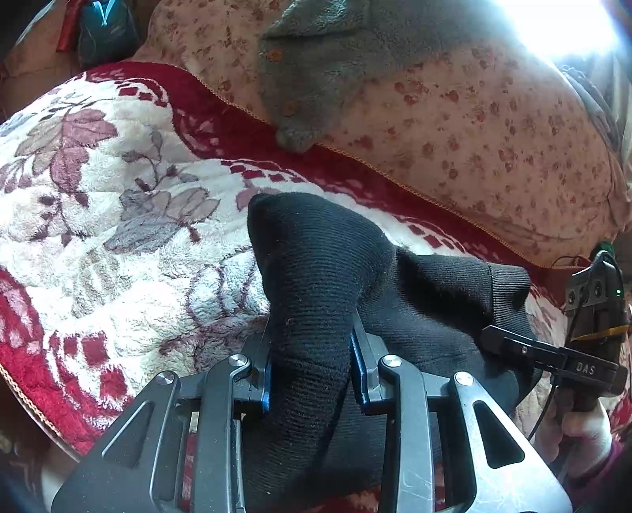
> quick q: the black pants near (435, 308) under 24 centimeters from the cam?
yes
> Please determine whether the floral blanket near (118, 221) is closer to the camera than the point at (270, 373).
no
> need distance the floral blanket near (118, 221) to the black pants near (435, 308)
30.8 centimeters
